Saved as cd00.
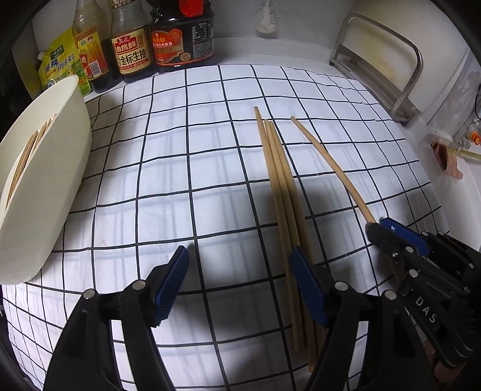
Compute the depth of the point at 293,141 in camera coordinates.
17.5 centimetres
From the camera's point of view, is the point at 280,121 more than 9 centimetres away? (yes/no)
yes
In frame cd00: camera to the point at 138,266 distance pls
11.5 centimetres
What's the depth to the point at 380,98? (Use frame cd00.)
22.7 centimetres
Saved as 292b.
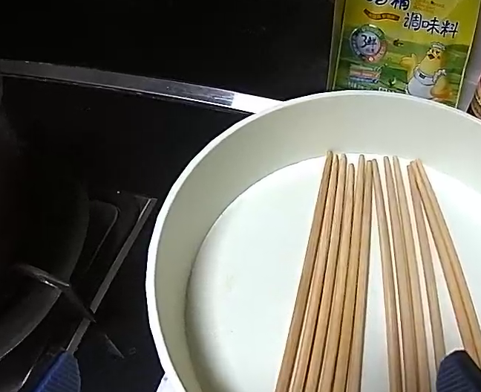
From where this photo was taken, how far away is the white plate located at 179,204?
27.5 centimetres
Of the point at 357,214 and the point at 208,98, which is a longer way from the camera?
the point at 208,98
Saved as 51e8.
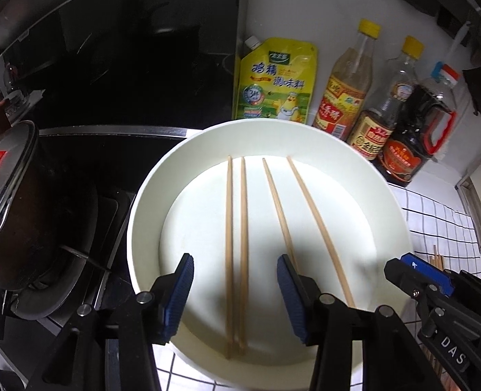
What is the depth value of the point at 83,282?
17.7 centimetres
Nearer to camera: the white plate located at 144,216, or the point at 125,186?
the white plate located at 144,216
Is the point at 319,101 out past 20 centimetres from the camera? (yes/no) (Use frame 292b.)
yes
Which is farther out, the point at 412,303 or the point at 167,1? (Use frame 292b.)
the point at 167,1
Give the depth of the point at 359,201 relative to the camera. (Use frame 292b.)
32.7 centimetres
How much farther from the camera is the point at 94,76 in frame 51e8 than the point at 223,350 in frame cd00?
16.4 centimetres
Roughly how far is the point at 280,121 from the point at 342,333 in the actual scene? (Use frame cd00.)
19.7 centimetres
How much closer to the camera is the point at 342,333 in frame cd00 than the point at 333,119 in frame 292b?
29.2 centimetres
